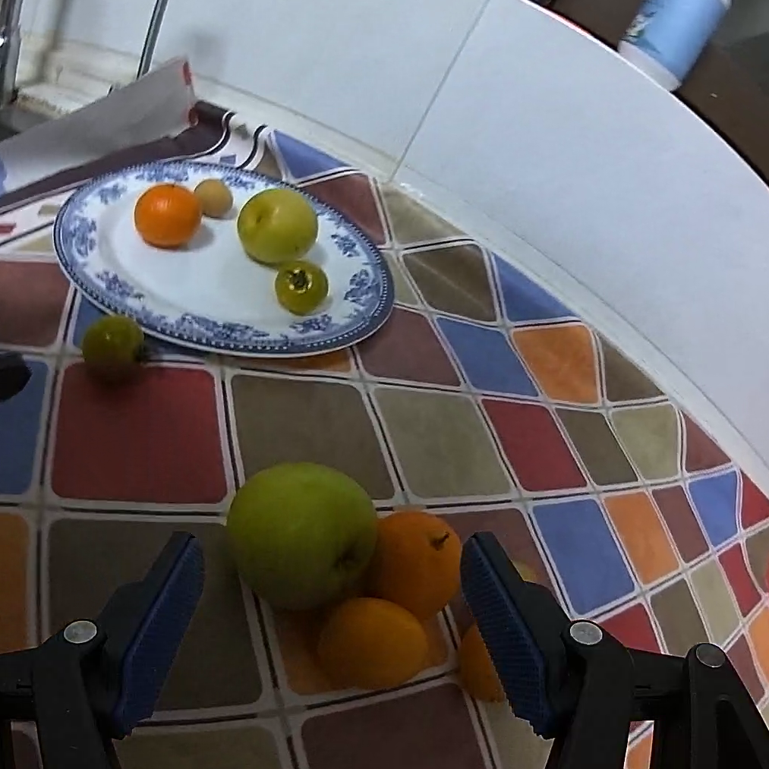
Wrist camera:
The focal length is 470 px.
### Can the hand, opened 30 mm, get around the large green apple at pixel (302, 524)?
nope

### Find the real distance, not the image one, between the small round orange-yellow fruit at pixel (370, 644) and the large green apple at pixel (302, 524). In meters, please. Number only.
0.046

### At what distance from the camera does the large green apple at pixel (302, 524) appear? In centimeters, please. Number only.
13.3

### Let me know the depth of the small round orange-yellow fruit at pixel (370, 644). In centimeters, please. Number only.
13.5

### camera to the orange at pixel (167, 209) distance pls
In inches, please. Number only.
9.5

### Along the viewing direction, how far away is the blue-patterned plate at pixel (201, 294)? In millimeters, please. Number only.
246

